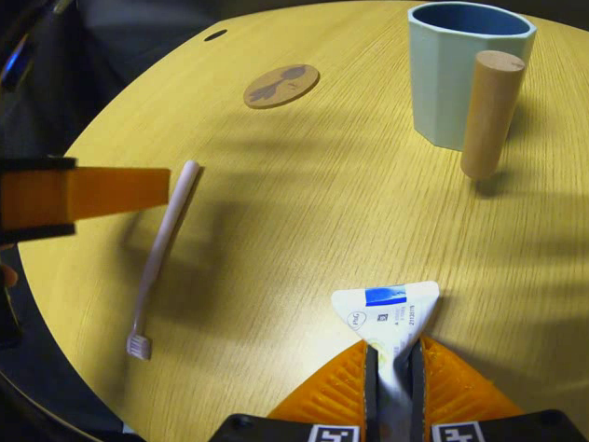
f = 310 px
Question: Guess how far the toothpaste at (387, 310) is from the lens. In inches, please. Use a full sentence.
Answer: Relative to the camera, the toothpaste at (387, 310) sits at a depth of 5.0 in.

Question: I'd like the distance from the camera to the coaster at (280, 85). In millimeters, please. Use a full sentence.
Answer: In camera coordinates, the coaster at (280, 85) has a depth of 288 mm.

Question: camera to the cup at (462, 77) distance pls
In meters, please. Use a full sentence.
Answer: The z-distance from the camera to the cup at (462, 77) is 0.126 m.

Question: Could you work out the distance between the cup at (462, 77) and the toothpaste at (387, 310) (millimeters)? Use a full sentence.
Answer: The cup at (462, 77) and the toothpaste at (387, 310) are 145 mm apart.

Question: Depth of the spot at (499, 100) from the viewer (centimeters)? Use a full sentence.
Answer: The spot at (499, 100) sits 9.3 cm from the camera.

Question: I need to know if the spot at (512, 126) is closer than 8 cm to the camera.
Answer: no

